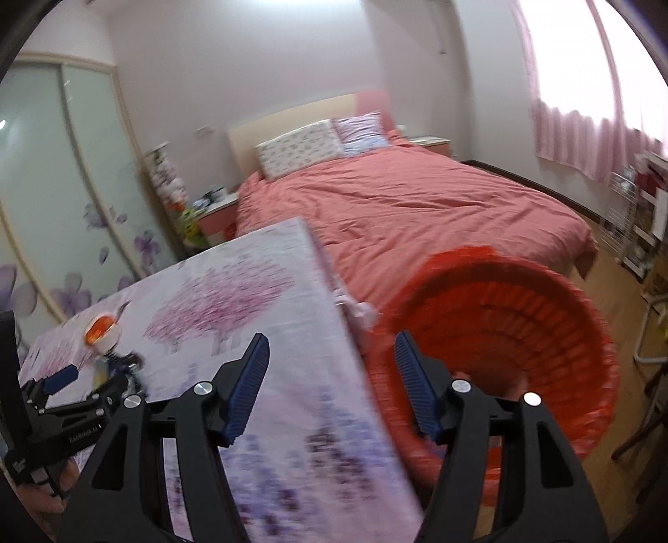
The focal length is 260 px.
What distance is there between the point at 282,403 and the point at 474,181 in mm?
1324

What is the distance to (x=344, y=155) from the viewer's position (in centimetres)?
197.2

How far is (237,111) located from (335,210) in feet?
5.112

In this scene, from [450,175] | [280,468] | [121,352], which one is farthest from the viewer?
[450,175]

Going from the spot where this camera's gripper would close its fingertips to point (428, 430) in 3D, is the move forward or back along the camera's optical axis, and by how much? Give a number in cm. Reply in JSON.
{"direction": "back", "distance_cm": 6.1}

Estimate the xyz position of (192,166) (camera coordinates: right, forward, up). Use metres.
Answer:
(-1.286, 1.954, 0.961)

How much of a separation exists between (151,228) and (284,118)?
148.9cm

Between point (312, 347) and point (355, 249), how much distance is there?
1.998 feet

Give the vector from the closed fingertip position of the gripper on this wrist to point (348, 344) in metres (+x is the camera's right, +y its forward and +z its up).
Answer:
(0.012, 0.110, -0.032)

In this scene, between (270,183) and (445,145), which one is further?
(445,145)

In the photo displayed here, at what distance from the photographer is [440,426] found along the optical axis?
6.2cm

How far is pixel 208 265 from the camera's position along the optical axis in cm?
44.9

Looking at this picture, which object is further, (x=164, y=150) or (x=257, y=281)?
(x=164, y=150)

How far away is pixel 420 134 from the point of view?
7.710ft

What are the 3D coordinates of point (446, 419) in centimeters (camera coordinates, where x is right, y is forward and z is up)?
(3.4, 6.4, -4.5)

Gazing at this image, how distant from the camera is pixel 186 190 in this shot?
204.5 cm

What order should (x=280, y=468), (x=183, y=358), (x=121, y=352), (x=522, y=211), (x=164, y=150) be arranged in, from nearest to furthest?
(x=280, y=468)
(x=183, y=358)
(x=121, y=352)
(x=522, y=211)
(x=164, y=150)

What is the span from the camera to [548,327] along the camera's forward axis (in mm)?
254

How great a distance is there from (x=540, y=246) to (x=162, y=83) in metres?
2.840

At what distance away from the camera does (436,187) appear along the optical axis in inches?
44.90

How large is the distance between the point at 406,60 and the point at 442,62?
1.600 feet

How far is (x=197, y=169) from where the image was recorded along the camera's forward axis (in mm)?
1983

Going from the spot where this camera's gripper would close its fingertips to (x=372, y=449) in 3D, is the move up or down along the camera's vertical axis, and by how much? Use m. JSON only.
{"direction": "down", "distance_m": 0.091}

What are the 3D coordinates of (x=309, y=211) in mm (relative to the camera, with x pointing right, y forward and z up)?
(-119, 1221, 292)

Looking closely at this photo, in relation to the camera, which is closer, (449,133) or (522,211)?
(522,211)

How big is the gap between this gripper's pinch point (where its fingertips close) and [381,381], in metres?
0.106

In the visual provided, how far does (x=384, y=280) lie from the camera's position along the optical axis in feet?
2.257
